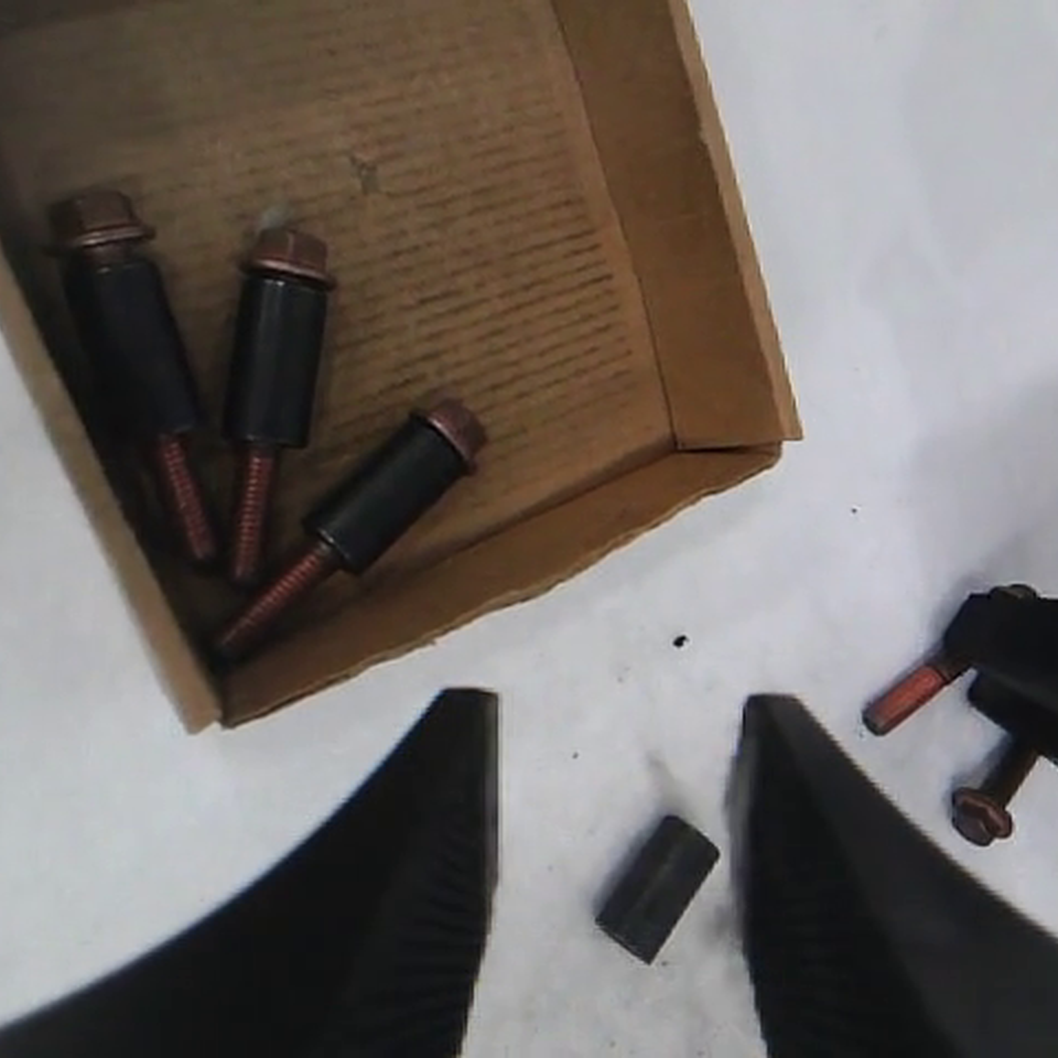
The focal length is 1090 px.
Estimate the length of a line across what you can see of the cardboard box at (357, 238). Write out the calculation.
Actual span ≈ 15.6 cm
Opposite edges: (32, 380), (706, 88)
Span in the image = sqrt((706 - 32)^2 + (380 - 88)^2) = 735 px
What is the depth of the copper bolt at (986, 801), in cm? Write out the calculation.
Actual span ≈ 3.7 cm
Opposite edges: (972, 843), (1007, 743)
Span in the image = sqrt((1007 - 972)^2 + (843 - 743)^2) = 106 px
Depth = focal length * actual span / span in the image = 1090 * 3.7 / 106 = 38.0 cm
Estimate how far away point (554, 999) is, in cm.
28.9
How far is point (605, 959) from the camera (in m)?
0.297
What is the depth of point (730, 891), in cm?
31.9
